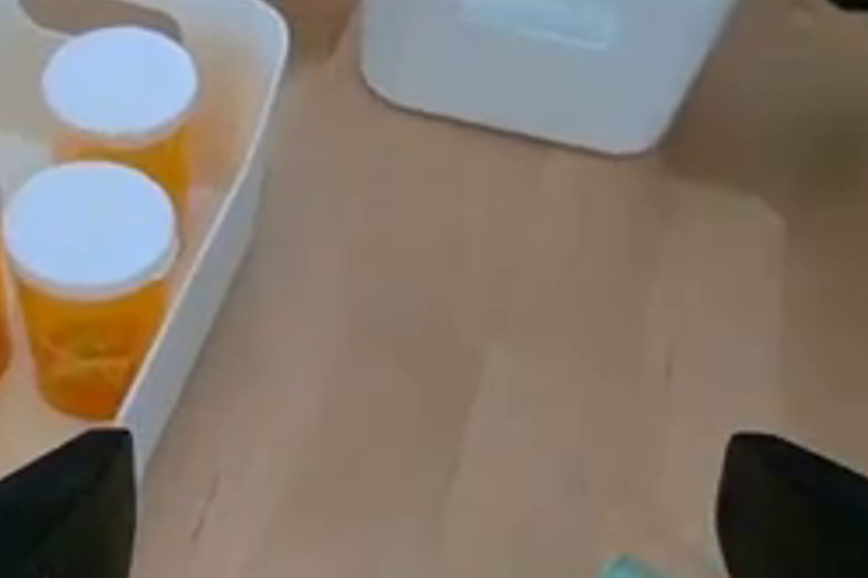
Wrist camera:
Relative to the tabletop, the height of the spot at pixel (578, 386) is 0 in.
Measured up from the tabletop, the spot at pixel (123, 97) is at 3 in.
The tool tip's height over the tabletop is 8 in.
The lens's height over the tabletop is 11 in.
